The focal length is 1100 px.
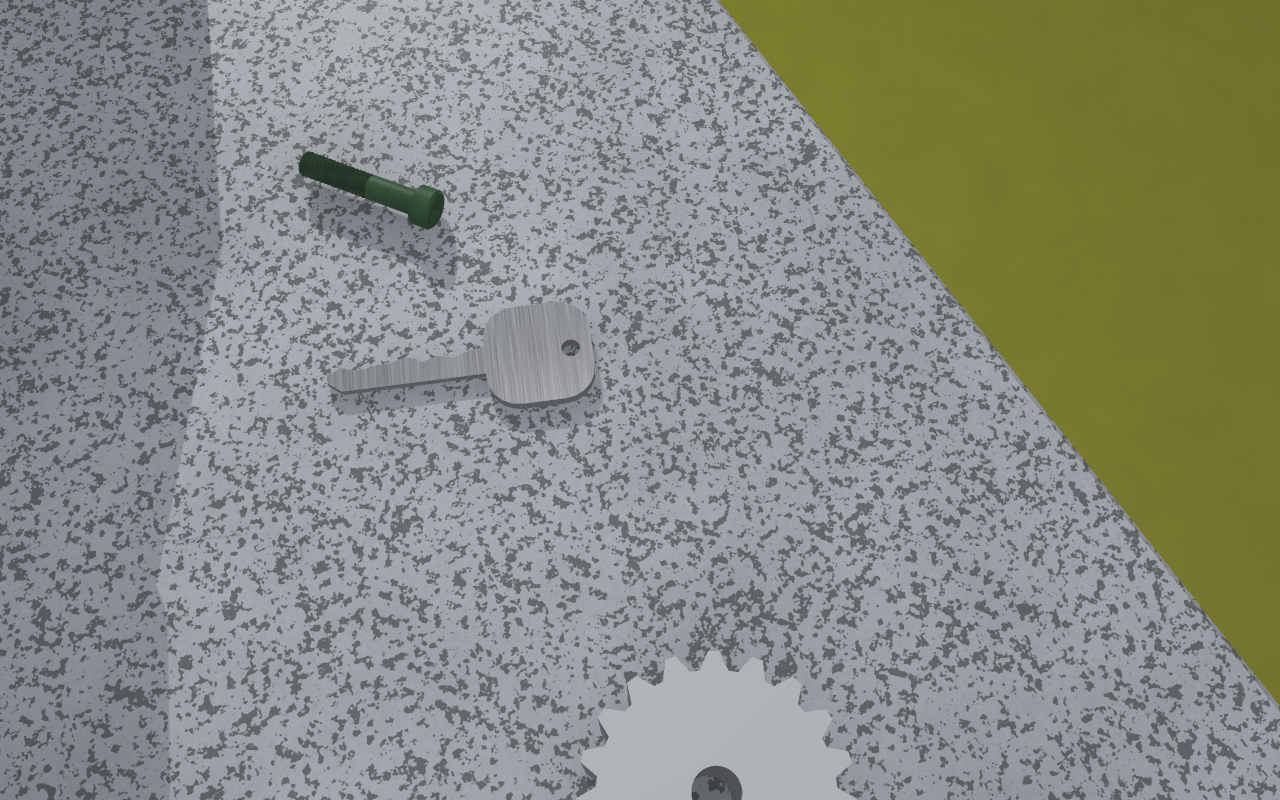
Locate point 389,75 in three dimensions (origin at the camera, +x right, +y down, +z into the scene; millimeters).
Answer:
(-61, -79, 269)

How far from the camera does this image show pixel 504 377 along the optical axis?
23.5 centimetres

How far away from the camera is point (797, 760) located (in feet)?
0.61

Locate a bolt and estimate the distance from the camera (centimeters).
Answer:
(376,189), 24.8 centimeters

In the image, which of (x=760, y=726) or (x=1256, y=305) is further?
(x=1256, y=305)

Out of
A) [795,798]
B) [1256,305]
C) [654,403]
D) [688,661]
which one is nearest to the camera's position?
[795,798]

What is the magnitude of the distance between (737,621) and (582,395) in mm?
58

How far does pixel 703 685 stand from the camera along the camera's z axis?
19.1 cm

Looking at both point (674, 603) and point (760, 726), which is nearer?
point (760, 726)

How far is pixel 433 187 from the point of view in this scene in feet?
0.84

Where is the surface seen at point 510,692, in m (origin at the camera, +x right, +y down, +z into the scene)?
(-0.025, 0.056, 0.212)

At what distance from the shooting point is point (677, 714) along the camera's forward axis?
0.621 feet

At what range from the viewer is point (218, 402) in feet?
0.77

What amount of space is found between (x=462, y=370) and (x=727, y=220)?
0.231ft

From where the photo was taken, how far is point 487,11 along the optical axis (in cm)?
27.7

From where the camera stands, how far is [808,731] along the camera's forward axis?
0.19 m

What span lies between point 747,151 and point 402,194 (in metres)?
0.08

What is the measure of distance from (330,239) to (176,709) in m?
0.11
